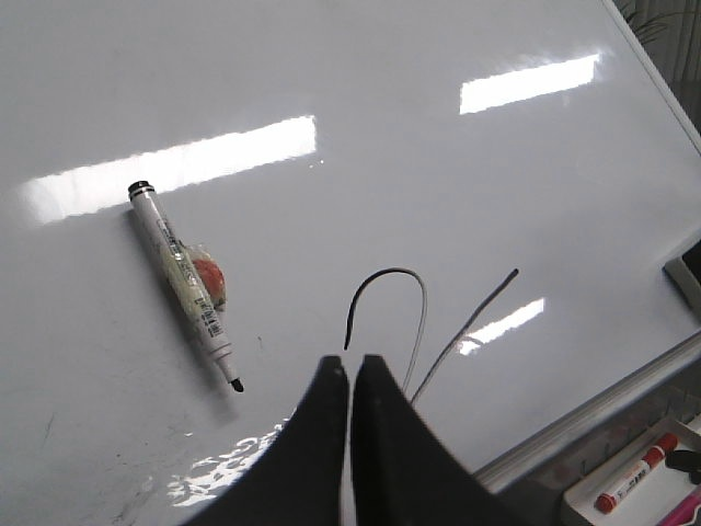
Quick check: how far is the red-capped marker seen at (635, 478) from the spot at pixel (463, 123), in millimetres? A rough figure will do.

393 mm

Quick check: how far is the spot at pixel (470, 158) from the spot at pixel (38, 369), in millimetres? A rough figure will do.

351 mm

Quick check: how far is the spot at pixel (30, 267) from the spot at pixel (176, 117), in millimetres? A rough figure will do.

130 mm

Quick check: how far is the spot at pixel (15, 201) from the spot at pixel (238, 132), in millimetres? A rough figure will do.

141 mm

